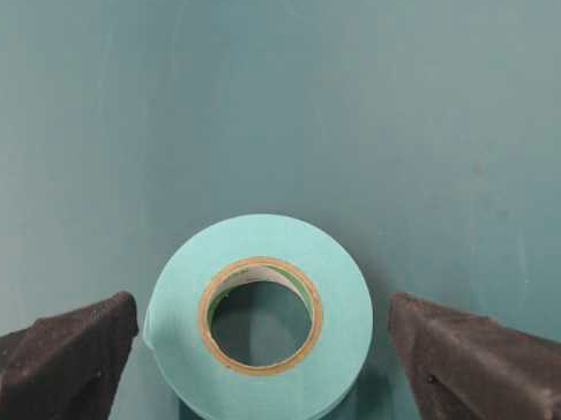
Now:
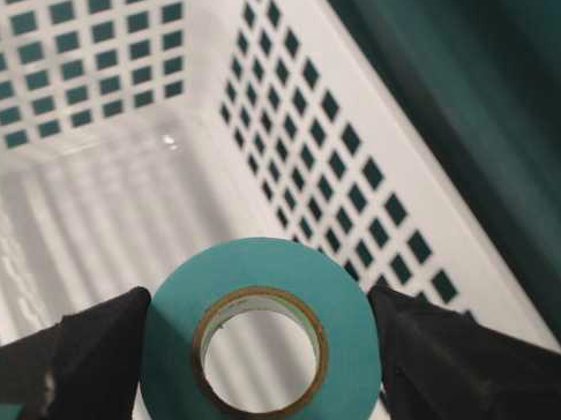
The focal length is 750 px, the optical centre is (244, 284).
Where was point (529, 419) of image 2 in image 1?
on the gripper
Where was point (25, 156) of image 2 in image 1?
out of view
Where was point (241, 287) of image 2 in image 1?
moved
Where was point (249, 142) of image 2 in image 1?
out of view
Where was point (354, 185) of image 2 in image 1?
out of view
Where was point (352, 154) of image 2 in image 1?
out of view
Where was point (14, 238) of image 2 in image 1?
out of view
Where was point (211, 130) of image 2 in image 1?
out of view
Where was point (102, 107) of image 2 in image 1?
out of view
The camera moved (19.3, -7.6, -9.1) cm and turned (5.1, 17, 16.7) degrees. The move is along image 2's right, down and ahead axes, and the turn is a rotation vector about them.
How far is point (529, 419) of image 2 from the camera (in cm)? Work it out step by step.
Match in image 1: it moves with the camera, so can't triangulate
Depth by eye ≈ 8.5 cm
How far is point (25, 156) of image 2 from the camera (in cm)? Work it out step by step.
Match in image 1: out of view, so can't triangulate
Depth by eye ≈ 35.2 cm
